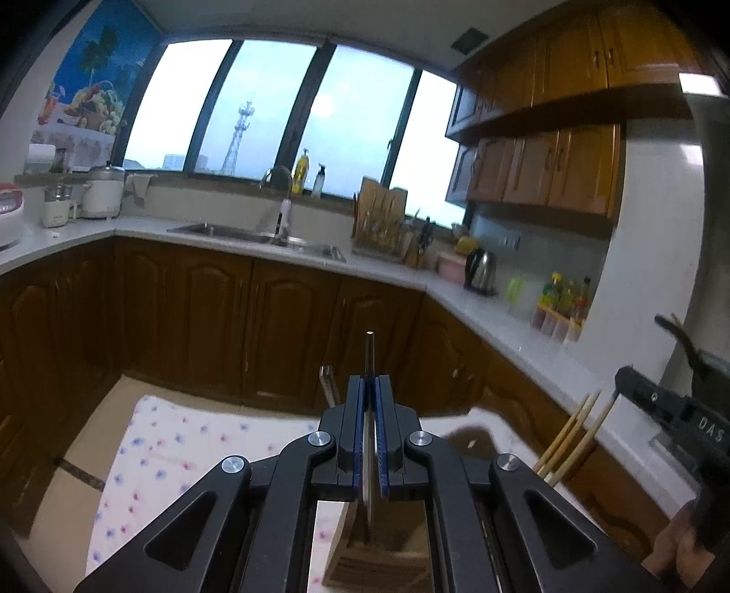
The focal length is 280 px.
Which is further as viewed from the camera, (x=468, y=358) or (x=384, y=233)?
(x=384, y=233)

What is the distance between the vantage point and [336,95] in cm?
141.7

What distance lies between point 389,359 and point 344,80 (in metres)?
1.761

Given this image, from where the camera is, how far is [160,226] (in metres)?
0.990

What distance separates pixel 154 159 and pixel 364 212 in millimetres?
1504

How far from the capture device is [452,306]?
3.040 ft

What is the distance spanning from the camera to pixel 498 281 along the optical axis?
1503 mm

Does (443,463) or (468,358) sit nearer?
(443,463)

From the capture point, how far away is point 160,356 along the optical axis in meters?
1.017

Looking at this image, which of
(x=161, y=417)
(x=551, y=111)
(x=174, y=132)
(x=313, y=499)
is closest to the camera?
(x=313, y=499)

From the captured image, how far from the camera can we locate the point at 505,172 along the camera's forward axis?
1092 mm

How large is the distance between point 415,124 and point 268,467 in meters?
2.008

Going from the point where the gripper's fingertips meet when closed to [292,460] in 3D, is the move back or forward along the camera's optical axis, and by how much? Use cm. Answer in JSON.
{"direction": "back", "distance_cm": 6.2}

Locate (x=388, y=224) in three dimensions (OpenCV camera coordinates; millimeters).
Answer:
(106, -459, 1429)

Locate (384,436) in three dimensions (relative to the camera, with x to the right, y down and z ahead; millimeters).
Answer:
(5, 40, 84)

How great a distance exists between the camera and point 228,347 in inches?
42.32

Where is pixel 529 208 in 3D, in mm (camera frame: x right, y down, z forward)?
(731, -467, 1057)

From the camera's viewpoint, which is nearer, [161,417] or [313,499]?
[313,499]

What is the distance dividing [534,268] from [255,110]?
189.5 centimetres

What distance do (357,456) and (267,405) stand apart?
4.194 ft

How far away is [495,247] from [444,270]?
391 millimetres

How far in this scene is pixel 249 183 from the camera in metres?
1.363

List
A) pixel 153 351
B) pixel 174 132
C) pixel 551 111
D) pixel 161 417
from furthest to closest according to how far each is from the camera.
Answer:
pixel 174 132
pixel 153 351
pixel 551 111
pixel 161 417

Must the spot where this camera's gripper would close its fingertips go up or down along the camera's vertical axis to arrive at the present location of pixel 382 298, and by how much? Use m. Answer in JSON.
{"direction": "up", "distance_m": 0.087}

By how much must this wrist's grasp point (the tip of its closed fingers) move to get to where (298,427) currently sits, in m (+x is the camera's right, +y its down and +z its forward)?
(-0.089, 0.114, 0.201)

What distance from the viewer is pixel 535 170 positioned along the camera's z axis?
0.902 meters

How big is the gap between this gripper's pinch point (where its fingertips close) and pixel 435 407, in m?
0.875
